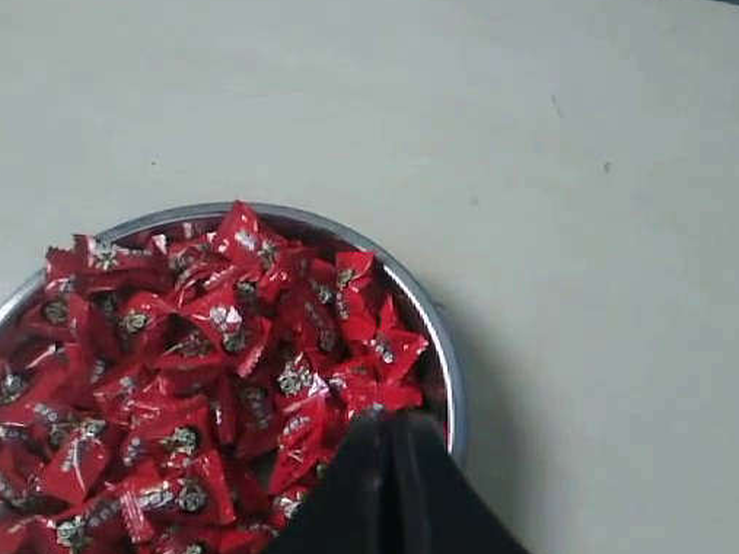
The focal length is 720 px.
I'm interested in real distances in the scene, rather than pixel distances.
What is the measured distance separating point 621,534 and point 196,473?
0.186 m

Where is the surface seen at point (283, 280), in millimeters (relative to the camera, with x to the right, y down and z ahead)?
(-41, 2, 344)

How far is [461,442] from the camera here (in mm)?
302

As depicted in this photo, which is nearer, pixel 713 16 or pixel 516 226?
pixel 516 226

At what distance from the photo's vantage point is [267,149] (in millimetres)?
446

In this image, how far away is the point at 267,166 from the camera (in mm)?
438

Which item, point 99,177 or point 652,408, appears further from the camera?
point 99,177

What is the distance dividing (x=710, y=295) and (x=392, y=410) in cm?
18.4

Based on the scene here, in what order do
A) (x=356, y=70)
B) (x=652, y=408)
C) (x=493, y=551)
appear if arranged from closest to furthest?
1. (x=493, y=551)
2. (x=652, y=408)
3. (x=356, y=70)

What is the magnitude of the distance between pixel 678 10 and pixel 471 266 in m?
0.258

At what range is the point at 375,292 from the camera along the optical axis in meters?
0.349

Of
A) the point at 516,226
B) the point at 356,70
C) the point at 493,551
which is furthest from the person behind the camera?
the point at 356,70

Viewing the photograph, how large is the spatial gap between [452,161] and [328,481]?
1.176ft

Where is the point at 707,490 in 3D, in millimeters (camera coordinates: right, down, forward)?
(153, 97, 323)

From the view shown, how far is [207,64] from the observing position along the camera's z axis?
19.23 inches

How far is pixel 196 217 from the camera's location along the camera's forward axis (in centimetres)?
37.6

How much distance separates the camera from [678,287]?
378mm

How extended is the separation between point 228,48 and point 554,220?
254mm

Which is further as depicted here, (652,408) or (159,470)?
(652,408)

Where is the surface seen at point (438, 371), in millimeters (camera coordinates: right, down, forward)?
(31, 43, 326)

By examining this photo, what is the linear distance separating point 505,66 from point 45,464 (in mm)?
354

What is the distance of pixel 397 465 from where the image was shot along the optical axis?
3.79 inches

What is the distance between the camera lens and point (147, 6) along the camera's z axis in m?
0.525
